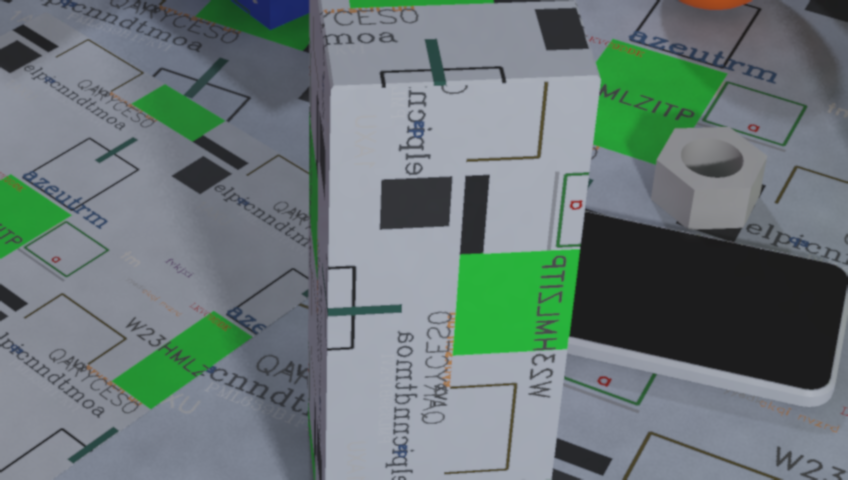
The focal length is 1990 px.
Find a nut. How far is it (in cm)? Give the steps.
Location: (708, 178)
Edge pixels: (655, 169), (760, 187)
Apparent span = sqrt((760 - 655)^2 + (187 - 169)^2) = 107 px
Physical span: about 4.2 cm
Depth = focal length * physical span / apparent span = 1990 * 4.2 / 107 = 78.1 cm
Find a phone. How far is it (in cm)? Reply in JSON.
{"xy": [708, 310], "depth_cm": 73.4}
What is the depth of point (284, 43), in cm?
86.4
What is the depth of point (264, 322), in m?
0.731
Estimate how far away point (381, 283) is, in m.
0.561
